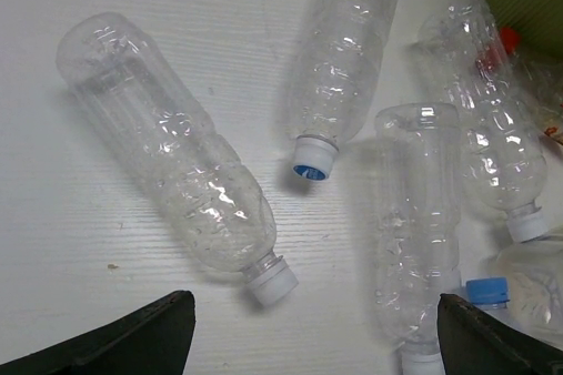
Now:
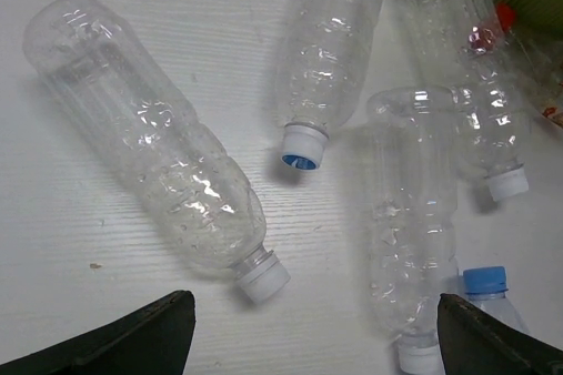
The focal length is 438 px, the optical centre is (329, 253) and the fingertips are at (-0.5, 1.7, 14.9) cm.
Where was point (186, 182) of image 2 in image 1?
[201, 189]
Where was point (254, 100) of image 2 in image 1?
[268, 113]
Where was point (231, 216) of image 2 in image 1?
[244, 222]
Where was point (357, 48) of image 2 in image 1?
[366, 65]
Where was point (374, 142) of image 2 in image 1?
[382, 155]
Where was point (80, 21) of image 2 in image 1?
[109, 37]
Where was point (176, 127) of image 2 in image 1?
[194, 136]
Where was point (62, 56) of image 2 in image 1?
[91, 68]
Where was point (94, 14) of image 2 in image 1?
[123, 31]
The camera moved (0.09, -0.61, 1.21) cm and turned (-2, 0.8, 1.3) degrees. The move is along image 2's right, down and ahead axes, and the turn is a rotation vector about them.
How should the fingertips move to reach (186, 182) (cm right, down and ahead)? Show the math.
Same point in image 1: (201, 189)
Lens distortion: small
Corrected for the turn = (201, 189) rotated by (2, -0.8, -1.3) degrees = (192, 176)
Shift in x = 192 - 186 = 6 px, too small to triangulate
Depth ≈ 25.4 cm
Right of the camera = (x - centre x) · depth / focal length = (186 - 329) · 25.4 / 438 = -8.3 cm
Down from the camera = (y - centre y) · depth / focal length = (182 - 253) · 25.4 / 438 = -4.1 cm
Offset = (right, down, depth) - fingertips = (-8.3, -4.1, 25.4) - (-0.5, 1.7, 14.9) = (-7.8, -5.8, 10.5) cm
Is that point where the fingertips would close? no
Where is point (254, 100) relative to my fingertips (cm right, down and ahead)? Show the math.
Same point in image 1: (268, 113)
Lens distortion: small
Corrected for the turn = (268, 113) rotated by (2, -0.8, -1.3) degrees = (258, 97)
Shift in x = 258 - 254 = 4 px, too small to triangulate
Depth ≈ 33.5 cm
Right of the camera = (x - centre x) · depth / focal length = (254 - 329) · 33.5 / 438 = -5.7 cm
Down from the camera = (y - centre y) · depth / focal length = (100 - 253) · 33.5 / 438 = -11.7 cm
Offset = (right, down, depth) - fingertips = (-5.7, -11.7, 33.5) - (-0.5, 1.7, 14.9) = (-5.2, -13.4, 18.6) cm
Is that point where the fingertips would close? no
